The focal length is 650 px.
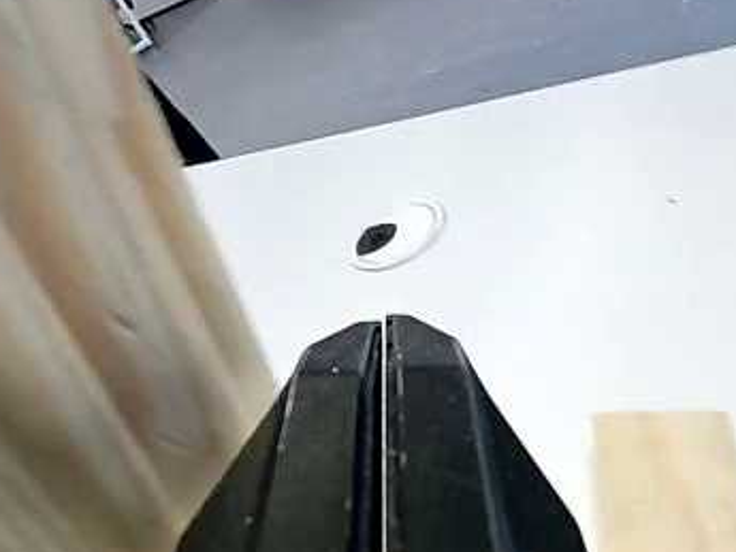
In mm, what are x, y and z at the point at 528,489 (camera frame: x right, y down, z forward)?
(16, 21, 63)

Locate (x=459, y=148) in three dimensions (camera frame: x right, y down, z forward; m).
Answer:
(0.057, -0.078, 0.402)

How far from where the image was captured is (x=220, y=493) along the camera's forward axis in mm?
66

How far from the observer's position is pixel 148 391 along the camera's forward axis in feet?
0.29

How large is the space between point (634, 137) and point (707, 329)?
13.5 cm

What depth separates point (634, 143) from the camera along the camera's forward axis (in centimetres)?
32.4

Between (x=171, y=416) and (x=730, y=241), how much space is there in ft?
0.77

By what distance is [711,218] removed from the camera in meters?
0.27

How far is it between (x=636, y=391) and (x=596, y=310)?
4.4 centimetres

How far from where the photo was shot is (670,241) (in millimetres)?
264

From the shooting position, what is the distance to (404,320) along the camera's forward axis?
91mm

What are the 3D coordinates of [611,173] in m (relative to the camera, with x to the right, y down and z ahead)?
(0.117, -0.049, 0.316)

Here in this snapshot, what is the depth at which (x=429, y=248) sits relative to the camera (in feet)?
1.11

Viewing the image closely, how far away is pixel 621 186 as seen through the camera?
0.30m

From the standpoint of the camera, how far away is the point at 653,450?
0.18 meters
